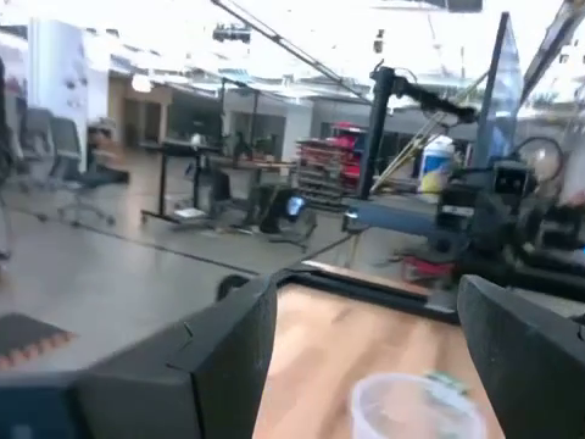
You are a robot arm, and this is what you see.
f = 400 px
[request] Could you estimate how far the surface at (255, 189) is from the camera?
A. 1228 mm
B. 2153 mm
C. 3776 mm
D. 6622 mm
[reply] C.
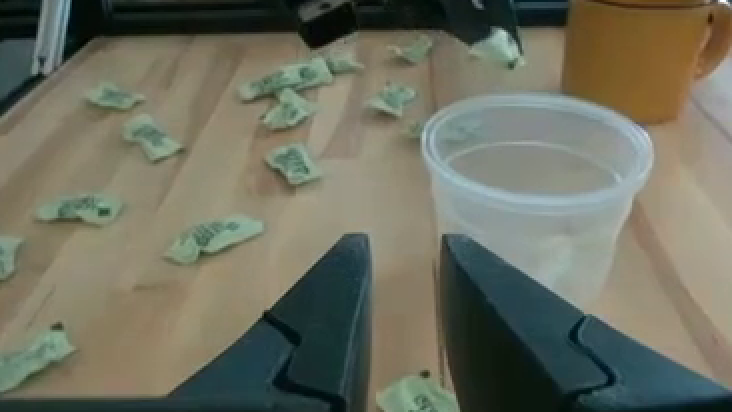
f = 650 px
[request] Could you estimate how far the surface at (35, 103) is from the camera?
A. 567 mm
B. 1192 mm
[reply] A.
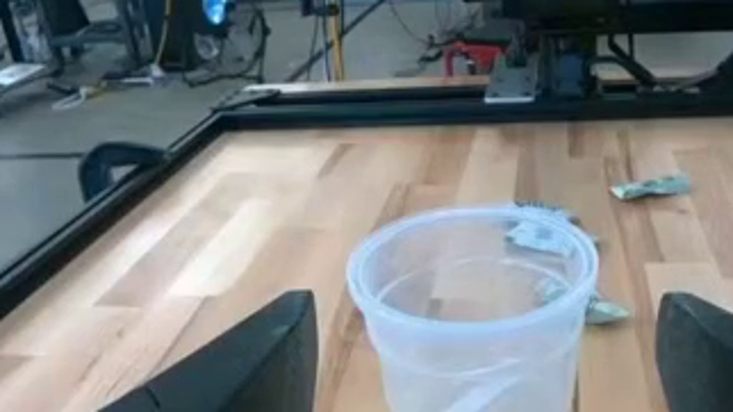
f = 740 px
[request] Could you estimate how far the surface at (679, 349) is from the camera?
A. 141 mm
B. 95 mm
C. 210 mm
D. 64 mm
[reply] B.
